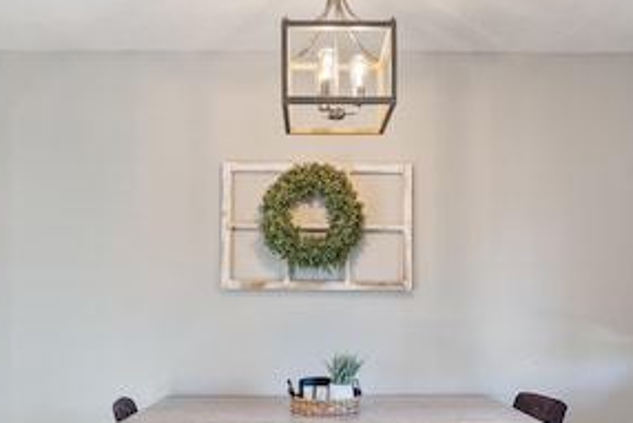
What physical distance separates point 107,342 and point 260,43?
5.81 ft

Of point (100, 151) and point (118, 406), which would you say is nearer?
point (118, 406)

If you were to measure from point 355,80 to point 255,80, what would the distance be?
58.6 inches

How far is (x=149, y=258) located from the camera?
11.7ft

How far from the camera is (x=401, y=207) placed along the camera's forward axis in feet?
11.8

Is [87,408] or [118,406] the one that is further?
[87,408]

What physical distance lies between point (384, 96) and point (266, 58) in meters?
1.55

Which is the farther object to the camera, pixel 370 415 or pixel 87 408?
pixel 87 408

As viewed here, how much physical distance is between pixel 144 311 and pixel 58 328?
1.55 ft

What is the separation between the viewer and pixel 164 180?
3.63 meters

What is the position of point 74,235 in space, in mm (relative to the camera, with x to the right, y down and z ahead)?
(-1298, 146, 3584)

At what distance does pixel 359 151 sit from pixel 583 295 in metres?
1.44

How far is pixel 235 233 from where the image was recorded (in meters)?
3.56

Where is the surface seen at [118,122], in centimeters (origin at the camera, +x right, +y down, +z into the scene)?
(-106, -45, 368)

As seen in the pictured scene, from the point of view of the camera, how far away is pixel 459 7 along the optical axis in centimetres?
323

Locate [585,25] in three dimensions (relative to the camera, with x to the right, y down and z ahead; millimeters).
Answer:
(1324, -890, 3413)

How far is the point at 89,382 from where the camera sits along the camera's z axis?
3.46m

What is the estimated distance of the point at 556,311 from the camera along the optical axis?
11.6 ft

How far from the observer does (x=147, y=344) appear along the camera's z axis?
3489 mm

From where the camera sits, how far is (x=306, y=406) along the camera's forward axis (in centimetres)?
273

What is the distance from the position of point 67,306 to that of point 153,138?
3.33 feet
